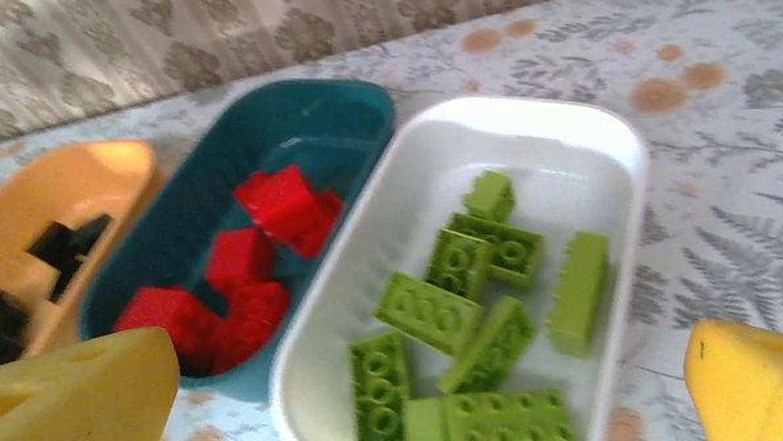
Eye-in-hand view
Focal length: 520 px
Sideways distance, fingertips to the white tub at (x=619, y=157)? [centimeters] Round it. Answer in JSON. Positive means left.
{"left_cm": -12}
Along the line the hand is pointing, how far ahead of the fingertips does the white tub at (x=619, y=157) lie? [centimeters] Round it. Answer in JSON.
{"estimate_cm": 22}
